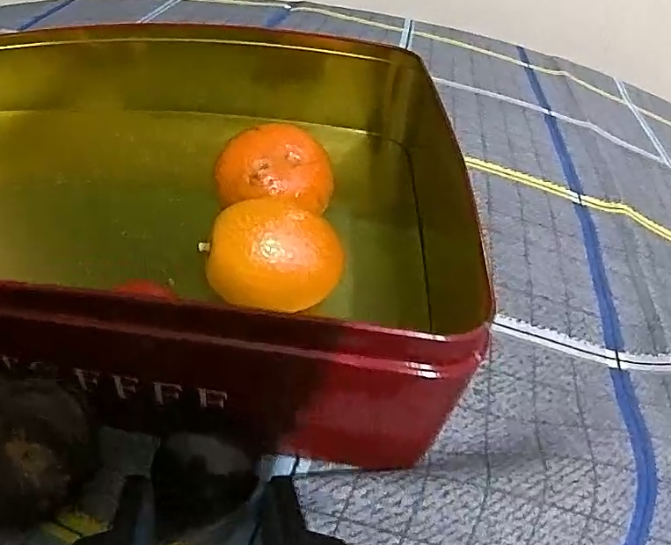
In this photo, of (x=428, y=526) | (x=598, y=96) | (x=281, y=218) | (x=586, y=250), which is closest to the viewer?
(x=428, y=526)

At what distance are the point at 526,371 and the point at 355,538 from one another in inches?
3.25

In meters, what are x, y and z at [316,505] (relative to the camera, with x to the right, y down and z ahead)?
(-0.003, 0.057, 0.125)

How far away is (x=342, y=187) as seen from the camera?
0.745 feet

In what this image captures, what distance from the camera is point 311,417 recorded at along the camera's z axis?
12.1cm

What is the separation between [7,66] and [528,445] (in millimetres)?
287

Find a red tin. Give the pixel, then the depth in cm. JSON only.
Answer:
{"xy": [353, 374], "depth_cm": 11.0}

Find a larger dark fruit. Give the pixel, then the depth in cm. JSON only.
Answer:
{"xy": [18, 454], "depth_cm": 9.6}

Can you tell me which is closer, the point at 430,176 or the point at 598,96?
the point at 430,176

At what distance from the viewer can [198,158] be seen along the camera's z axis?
23.0 centimetres

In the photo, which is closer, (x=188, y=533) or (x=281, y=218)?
(x=188, y=533)

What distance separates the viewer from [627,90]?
17.58 inches

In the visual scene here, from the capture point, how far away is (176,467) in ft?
0.346

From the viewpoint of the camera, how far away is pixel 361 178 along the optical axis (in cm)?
23.4

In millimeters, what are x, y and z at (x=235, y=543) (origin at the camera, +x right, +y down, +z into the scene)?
(-22, 63, 113)

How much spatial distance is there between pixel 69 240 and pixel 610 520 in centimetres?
20.4

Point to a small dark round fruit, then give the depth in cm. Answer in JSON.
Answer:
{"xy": [205, 468], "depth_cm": 10.6}

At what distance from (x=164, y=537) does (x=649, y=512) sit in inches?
5.61

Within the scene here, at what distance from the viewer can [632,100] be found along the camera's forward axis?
43.0cm

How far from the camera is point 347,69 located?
240 mm
